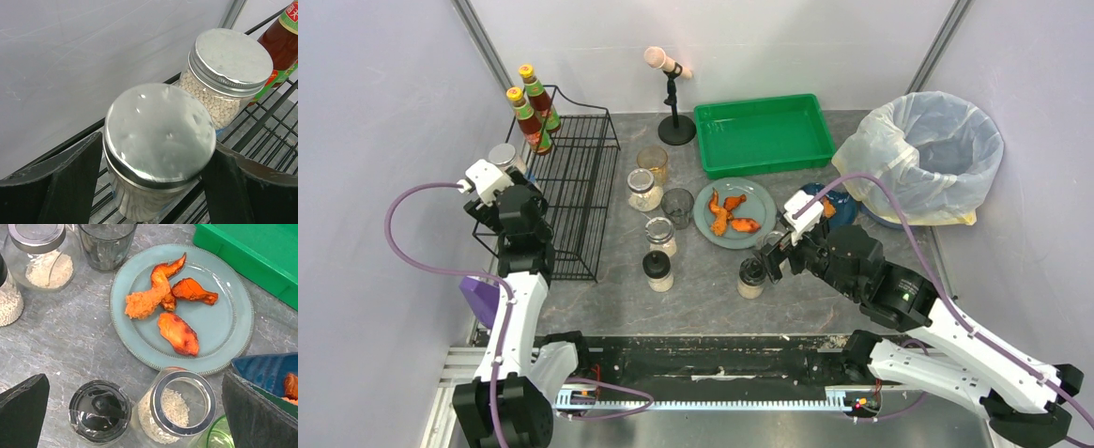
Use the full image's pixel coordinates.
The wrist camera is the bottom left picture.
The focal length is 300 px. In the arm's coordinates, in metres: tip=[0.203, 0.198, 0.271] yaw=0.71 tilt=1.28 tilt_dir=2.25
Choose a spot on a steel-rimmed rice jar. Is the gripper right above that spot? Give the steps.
Steel-rimmed rice jar: at (178, 410)
Going straight down, the gripper lands at: (116, 422)
Offset right in the image: about 0.063 m
Offset up in the image: about 0.014 m
Image right, in the arm's axes = (cos(yaw), sin(yaw)) = (cos(0.71), sin(0.71)) = (0.758, 0.652)
Image up, in the arm's axes = (-sin(yaw), cos(yaw)) = (-0.652, 0.758)
Move = offset right * image right + offset up * image up = 0.063 * (0.758, 0.652) + 0.014 * (-0.652, 0.758) = (0.039, 0.052) m
Goal = tip + move = (0.203, 0.198) + (0.039, 0.052) = (0.242, 0.250) m
Distance to move = sqrt(0.039^2 + 0.052^2) = 0.065 m
Lined up (within 0.02 m)? 0.065 >= 0.02, so no
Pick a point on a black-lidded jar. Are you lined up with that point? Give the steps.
Black-lidded jar: at (99, 412)
Going straight down, the gripper lands at: (116, 422)
Offset right in the image: about -0.016 m
Offset up in the image: about 0.009 m
Image right, in the arm's axes = (cos(yaw), sin(yaw)) = (cos(0.71), sin(0.71)) = (0.758, 0.652)
Image up, in the arm's axes = (-sin(yaw), cos(yaw)) = (-0.652, 0.758)
Move = offset right * image right + offset up * image up = -0.016 * (0.758, 0.652) + 0.009 * (-0.652, 0.758) = (-0.018, -0.004) m
Goal = tip + move = (0.203, 0.198) + (-0.018, -0.004) = (0.185, 0.194) m
Distance to move = sqrt((-0.018)^2 + (-0.004)^2) = 0.018 m
Lined up (within 0.02 m)? 0.018 < 0.02, so yes
